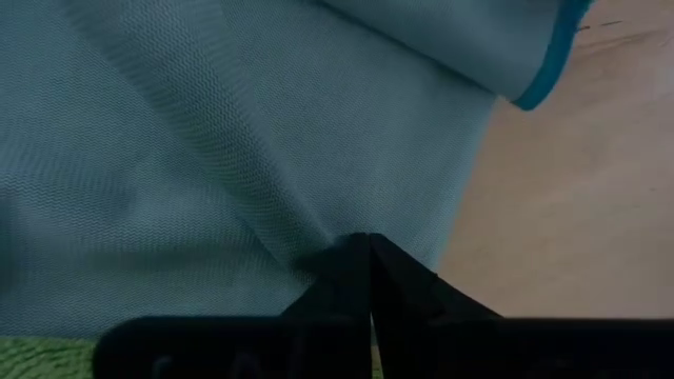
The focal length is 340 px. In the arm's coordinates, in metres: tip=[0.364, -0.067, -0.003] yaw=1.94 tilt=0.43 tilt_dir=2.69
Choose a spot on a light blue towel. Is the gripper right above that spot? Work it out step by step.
Light blue towel: pixel (233, 131)
Where the gripper would land: (367, 249)
Error right in the picture: about -0.041 m
Error up in the picture: about 0.037 m
Picture right, in the arm's axes = (cos(yaw), sin(yaw)) = (cos(1.94), sin(1.94)) = (-0.361, 0.933)
Picture up, in the arm's axes = (-sin(yaw), cos(yaw)) = (-0.933, -0.361)
Move = error right * picture right + error up * picture up = -0.041 * (-0.361, 0.933) + 0.037 * (-0.933, -0.361) = (-0.020, -0.052) m
Goal = tip + move = (0.364, -0.067) + (-0.020, -0.052) = (0.344, -0.119) m
Length of the move = sqrt((-0.020)^2 + (-0.052)^2) = 0.056 m
Lined up (within 0.02 m)? 0.056 >= 0.02, so no
